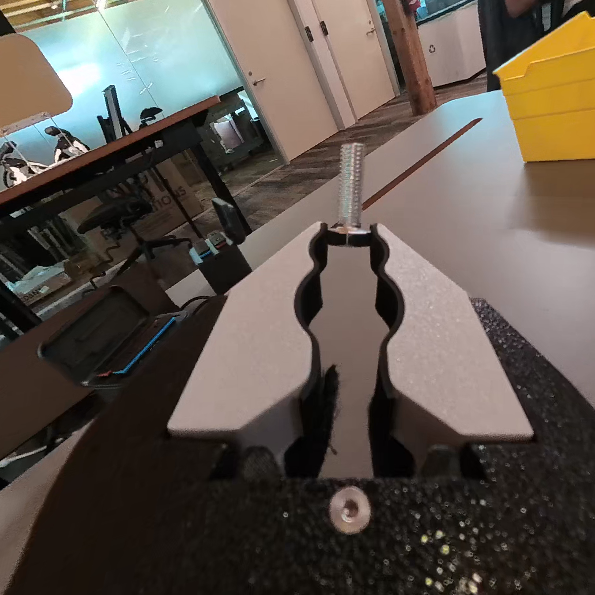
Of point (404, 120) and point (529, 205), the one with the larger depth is point (404, 120).
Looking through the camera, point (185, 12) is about 3295 mm away.
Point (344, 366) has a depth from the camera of 249 mm.
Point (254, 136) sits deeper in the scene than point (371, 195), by 3631 mm.
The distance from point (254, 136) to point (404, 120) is 1738 mm.
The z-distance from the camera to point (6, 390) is 414 mm.
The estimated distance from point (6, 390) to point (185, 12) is 4093 mm.
